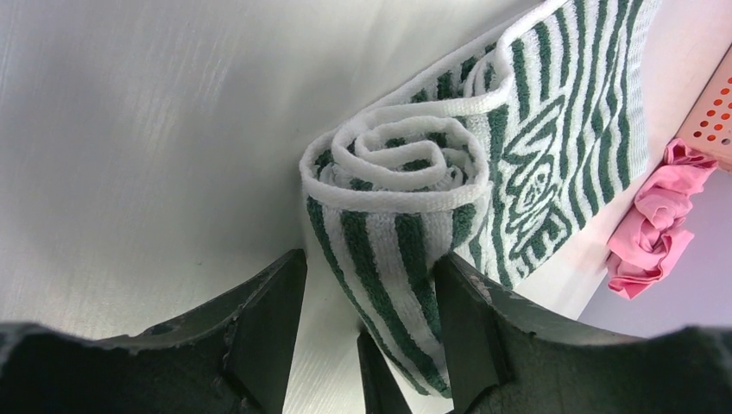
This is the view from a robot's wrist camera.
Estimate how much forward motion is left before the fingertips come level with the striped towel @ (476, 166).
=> 0.9 cm
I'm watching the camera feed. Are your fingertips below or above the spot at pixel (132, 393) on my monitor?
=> above
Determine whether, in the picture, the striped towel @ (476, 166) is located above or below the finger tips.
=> above
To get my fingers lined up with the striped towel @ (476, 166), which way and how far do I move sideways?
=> right 3.7 cm
